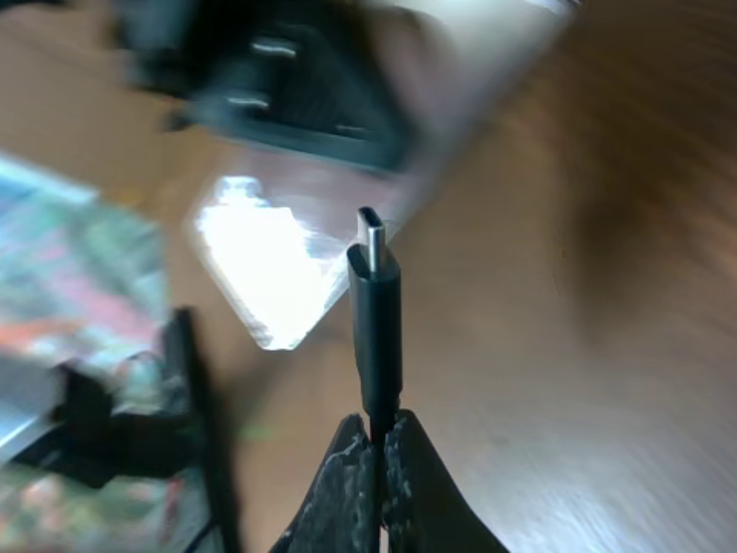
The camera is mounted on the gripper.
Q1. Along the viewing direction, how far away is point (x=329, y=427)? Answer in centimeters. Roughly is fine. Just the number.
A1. 39

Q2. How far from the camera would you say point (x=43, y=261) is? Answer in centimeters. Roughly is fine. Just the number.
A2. 92

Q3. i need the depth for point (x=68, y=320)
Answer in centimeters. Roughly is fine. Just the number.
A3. 101

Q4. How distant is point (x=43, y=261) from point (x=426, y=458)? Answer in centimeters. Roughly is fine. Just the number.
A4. 105

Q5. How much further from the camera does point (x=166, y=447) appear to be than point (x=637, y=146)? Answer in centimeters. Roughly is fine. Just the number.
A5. 19

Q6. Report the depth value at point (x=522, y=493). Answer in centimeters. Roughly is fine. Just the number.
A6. 26

